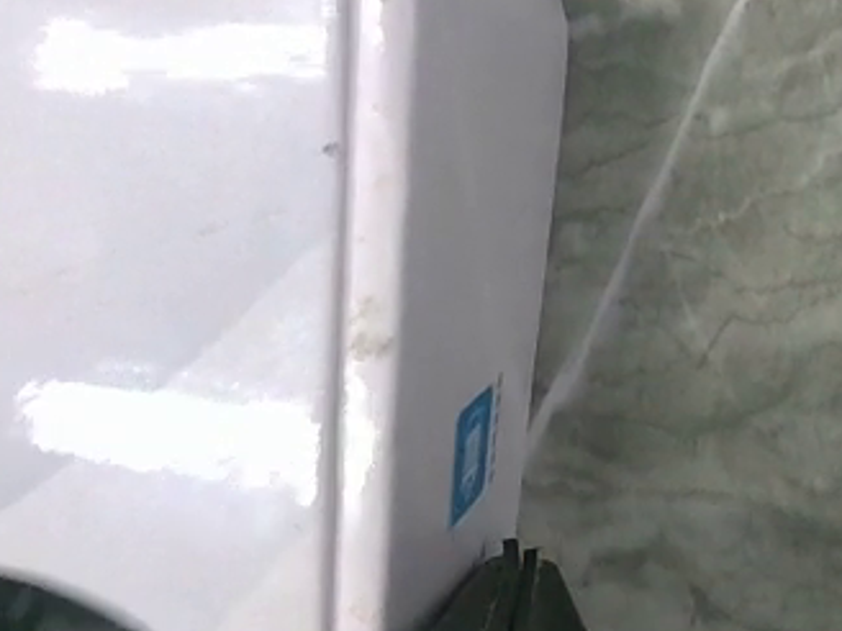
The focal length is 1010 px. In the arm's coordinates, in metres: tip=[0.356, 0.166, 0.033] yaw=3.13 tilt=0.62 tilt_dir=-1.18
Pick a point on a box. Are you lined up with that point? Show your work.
Box: at (139, 193)
Spot straight below the gripper: (556, 537)
Offset right in the image ≈ -0.025 m
Offset up in the image ≈ 0.058 m
Image right, in the arm's axes = (cos(yaw), sin(yaw)) = (cos(3.13), sin(3.13)) = (-1.000, 0.012)
Image up, in the arm's axes = (-sin(yaw), cos(yaw)) = (-0.012, -1.000)
Move = offset right · image right + offset up · image up = -0.025 · (-1.000, 0.012) + 0.058 · (-0.012, -1.000) = (0.024, -0.058) m
New position = tip + move = (0.356, 0.166) + (0.024, -0.058) = (0.380, 0.108) m
Distance to move = √(0.024² + (-0.058)²) = 0.063 m
Lined up (within 0.02 m)? 0.063 ≥ 0.02, so no
